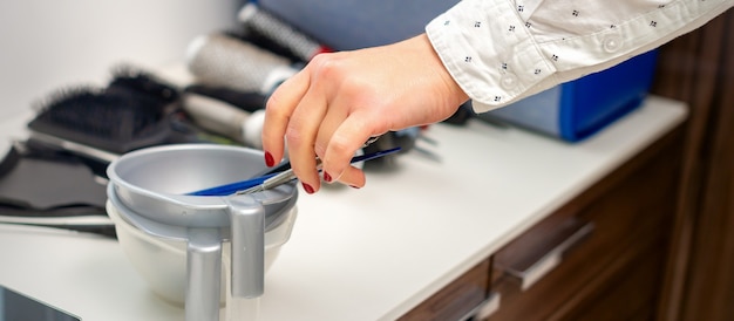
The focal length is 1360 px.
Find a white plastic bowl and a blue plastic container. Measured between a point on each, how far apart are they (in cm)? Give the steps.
White plastic bowl: at (172, 254), depth: about 98.2 cm
Blue plastic container: at (583, 102), depth: about 135.0 cm
Gap in the image plane: about 37.7 cm
Depth gap = 135.0 - 98.2 = 36.8 cm
Total distance = sqrt(gap in the image plane^2 + depth gap^2) = sqrt(37.7^2 + 36.8^2) = 52.7 cm
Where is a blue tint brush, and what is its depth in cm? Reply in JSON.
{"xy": [271, 178], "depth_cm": 97.7}
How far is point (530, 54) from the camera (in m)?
0.99
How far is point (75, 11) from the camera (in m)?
1.40
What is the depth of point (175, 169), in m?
1.08
